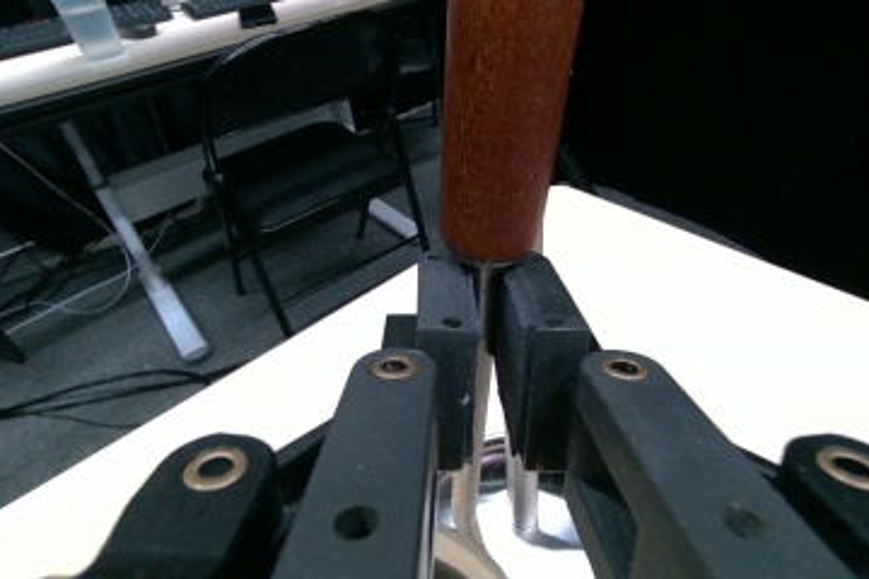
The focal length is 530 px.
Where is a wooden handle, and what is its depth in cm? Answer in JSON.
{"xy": [510, 34], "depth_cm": 7.6}
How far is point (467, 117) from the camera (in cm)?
8.4
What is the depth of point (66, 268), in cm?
168.2
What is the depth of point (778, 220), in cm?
106.1
